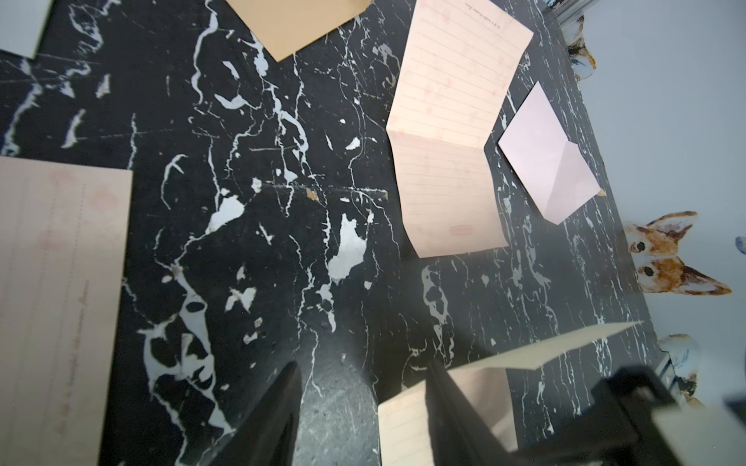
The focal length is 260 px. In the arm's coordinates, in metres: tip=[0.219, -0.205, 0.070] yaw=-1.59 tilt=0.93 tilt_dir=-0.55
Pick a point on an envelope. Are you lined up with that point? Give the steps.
Envelope: pixel (548, 162)
Spot straight below the gripper: (305, 354)
Offset right in the image: about 0.348 m
Offset up in the image: about 0.212 m
Image right, in the arm's axes = (cos(yaw), sin(yaw)) = (cos(-1.59), sin(-1.59)) = (-0.019, -1.000)
Image up, in the arm's axes = (-sin(yaw), cos(yaw)) = (1.000, -0.019)
Move = offset right * image right + offset up * image up = 0.348 * (-0.019, -1.000) + 0.212 * (1.000, -0.019) = (0.205, -0.352) m
Goal = tip + move = (0.219, -0.205) + (0.205, -0.352) = (0.424, -0.557) m
Length of the move = sqrt(0.205^2 + (-0.352)^2) = 0.407 m
Lined up (within 0.02 m)? 0.407 >= 0.02, so no
